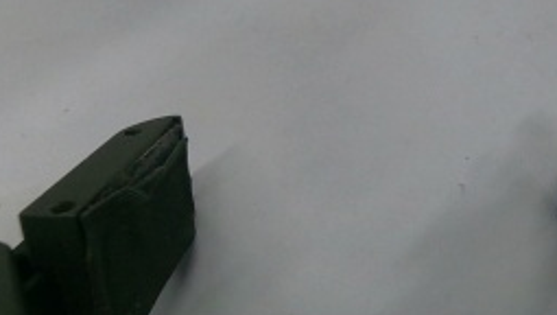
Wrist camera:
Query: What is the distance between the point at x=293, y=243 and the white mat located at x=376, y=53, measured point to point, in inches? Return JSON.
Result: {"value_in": 2.1}
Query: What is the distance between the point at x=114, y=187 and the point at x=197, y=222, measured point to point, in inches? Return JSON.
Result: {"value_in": 1.4}
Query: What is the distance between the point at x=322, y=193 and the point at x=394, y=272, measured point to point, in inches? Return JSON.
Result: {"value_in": 0.9}
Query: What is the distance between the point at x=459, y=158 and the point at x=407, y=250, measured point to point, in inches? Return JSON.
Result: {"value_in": 1.0}
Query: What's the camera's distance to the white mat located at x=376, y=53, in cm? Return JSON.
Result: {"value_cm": 11.8}
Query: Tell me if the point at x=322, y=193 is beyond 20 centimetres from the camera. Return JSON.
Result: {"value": false}
